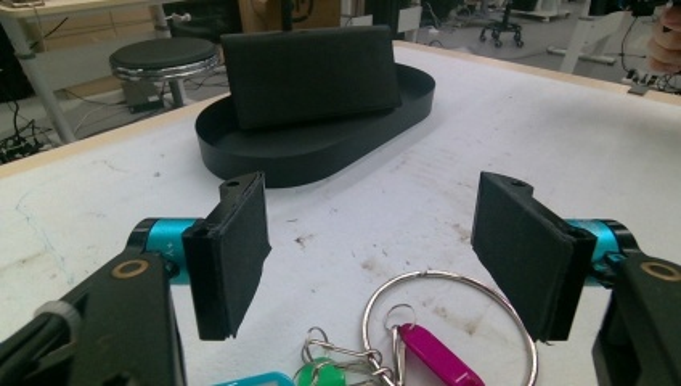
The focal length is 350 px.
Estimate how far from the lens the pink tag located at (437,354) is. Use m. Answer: 0.166 meters.
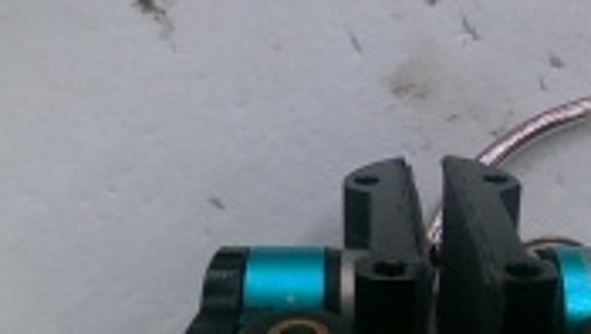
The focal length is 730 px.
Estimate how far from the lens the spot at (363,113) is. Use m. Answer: 0.125 meters.
